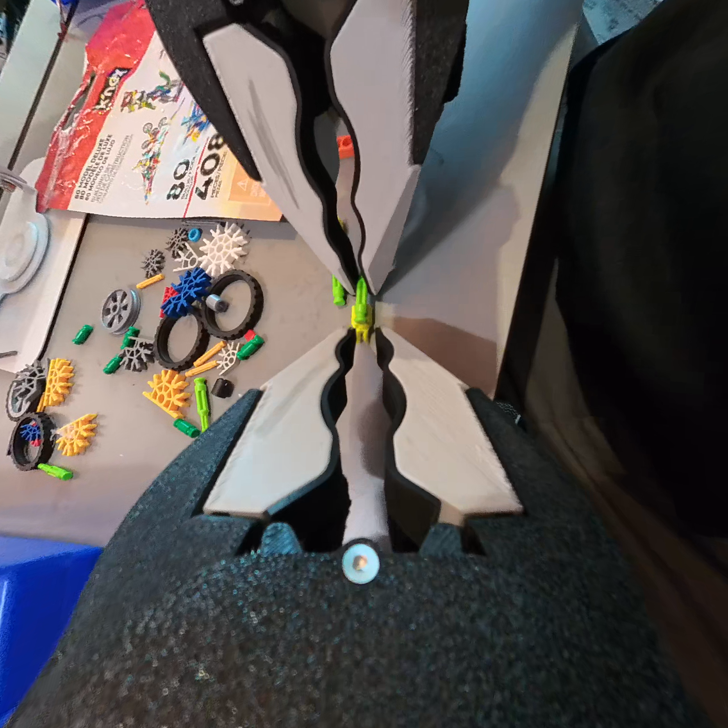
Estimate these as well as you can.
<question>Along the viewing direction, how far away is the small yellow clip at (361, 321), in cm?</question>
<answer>15.1 cm</answer>
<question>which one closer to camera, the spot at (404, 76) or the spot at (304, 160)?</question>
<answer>the spot at (404, 76)</answer>
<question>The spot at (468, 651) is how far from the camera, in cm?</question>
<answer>4.2 cm</answer>
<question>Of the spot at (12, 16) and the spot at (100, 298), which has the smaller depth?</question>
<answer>the spot at (100, 298)</answer>
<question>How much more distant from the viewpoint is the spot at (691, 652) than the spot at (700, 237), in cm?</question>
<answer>5.3 cm</answer>
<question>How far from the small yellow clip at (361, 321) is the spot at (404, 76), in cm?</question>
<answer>8.8 cm</answer>
